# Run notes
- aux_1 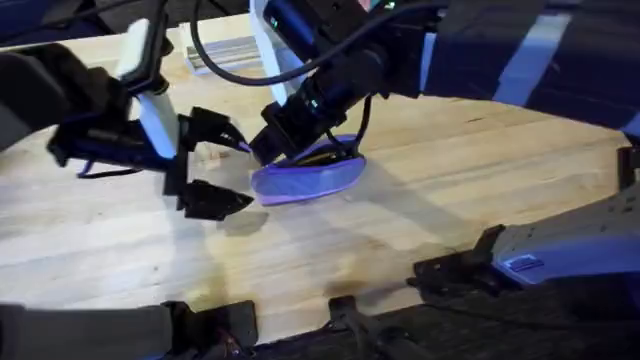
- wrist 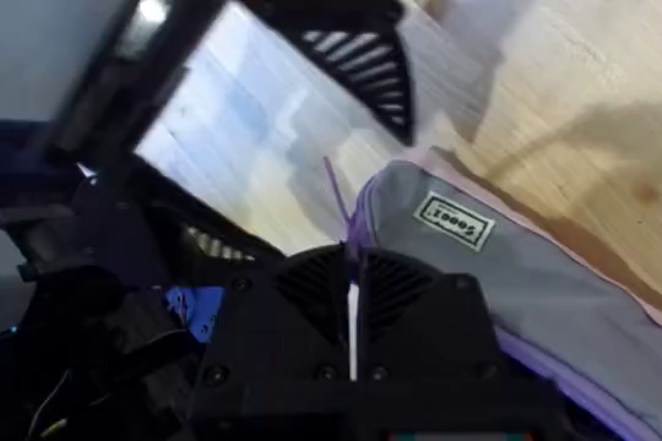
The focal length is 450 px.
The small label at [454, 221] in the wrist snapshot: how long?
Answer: 3.9 cm
